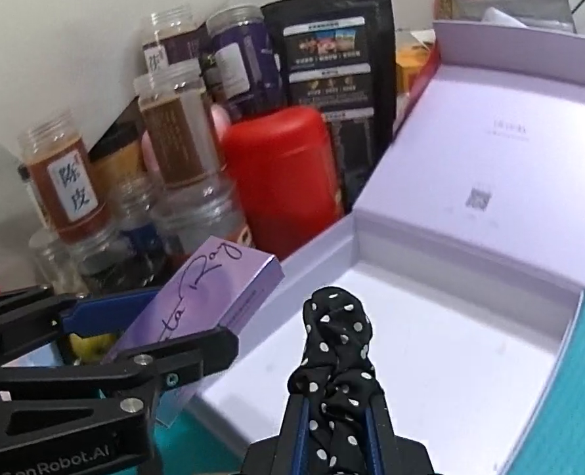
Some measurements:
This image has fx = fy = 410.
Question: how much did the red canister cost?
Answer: Can't tell from a photo.

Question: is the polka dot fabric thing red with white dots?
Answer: No, it's black with white dots.

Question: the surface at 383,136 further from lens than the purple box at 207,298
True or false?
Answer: True

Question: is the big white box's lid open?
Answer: Yes, it's open.

